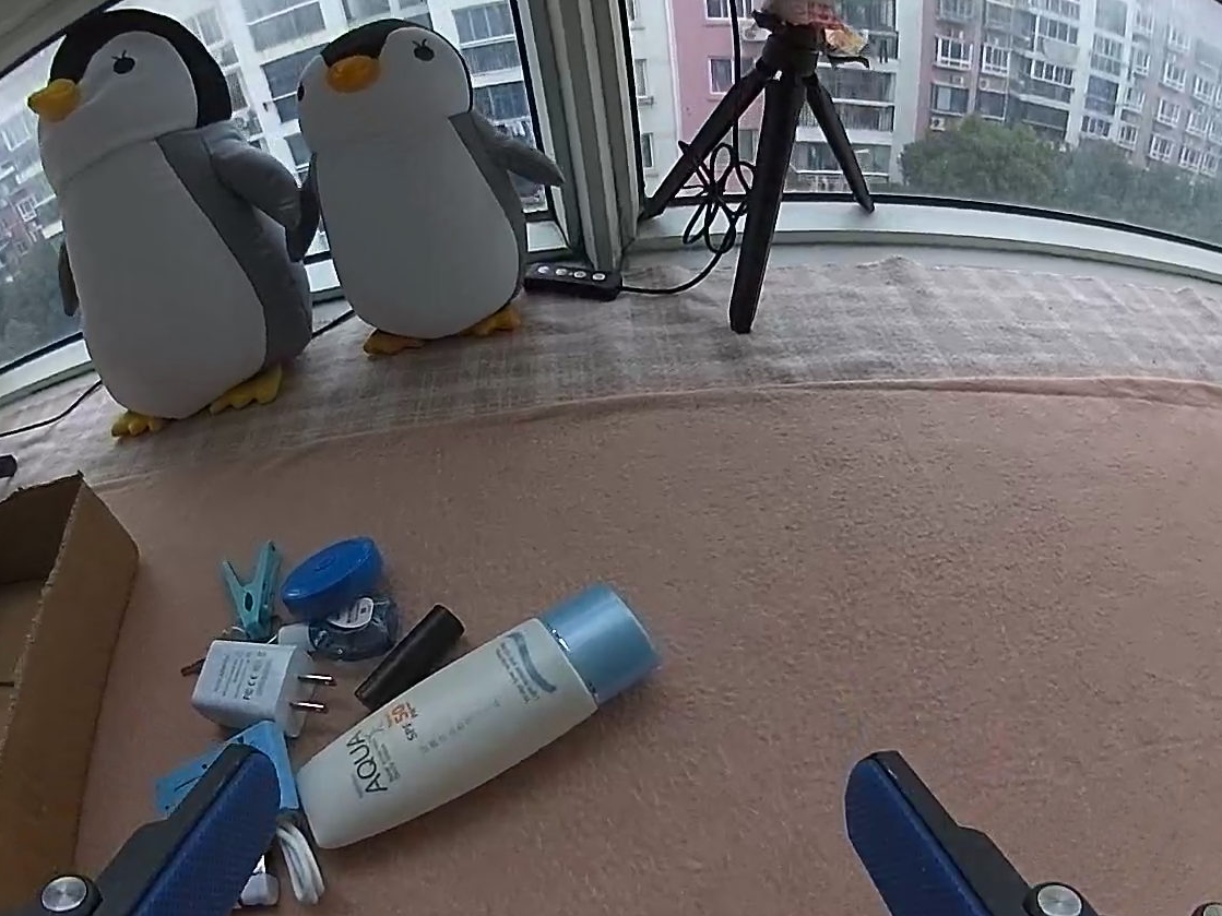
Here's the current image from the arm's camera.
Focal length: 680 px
Is a rightward sweep from the image centre the one that risks meeting the teal clothespin? Answer: no
In a top-bottom mirrored copy of this photo, which side shows the teal clothespin, left or right? Answer: left
Would the NumPy slice img[:, img.shape[1] // 2:] include the part of the box located at (24, 564)? Answer: no
Would nudging the camera rightward bring the box located at (24, 564) closer to the middle of the view? Answer: no
